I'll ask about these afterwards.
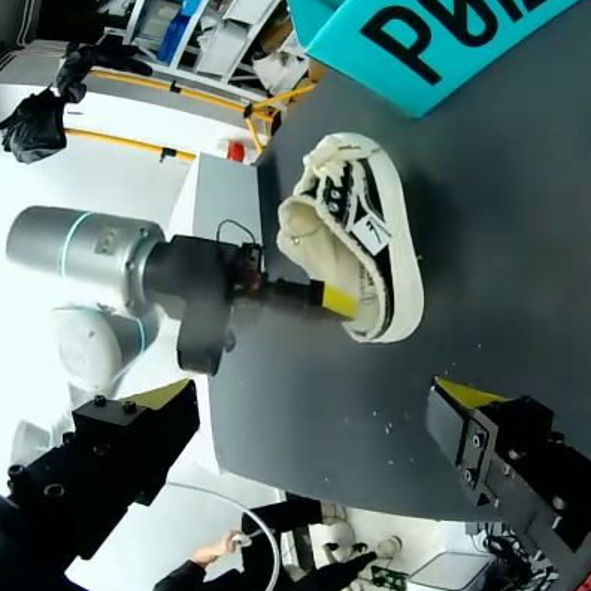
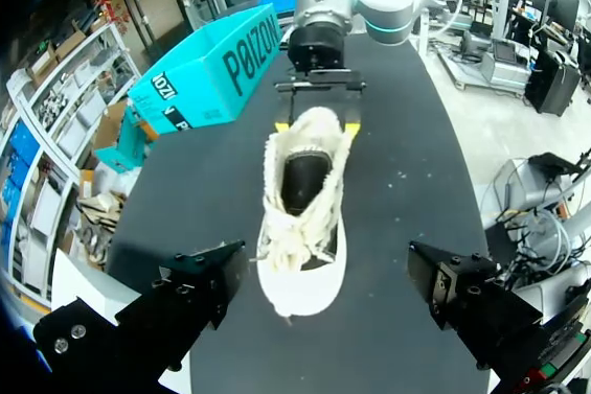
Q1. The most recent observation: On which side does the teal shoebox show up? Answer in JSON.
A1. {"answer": "left"}

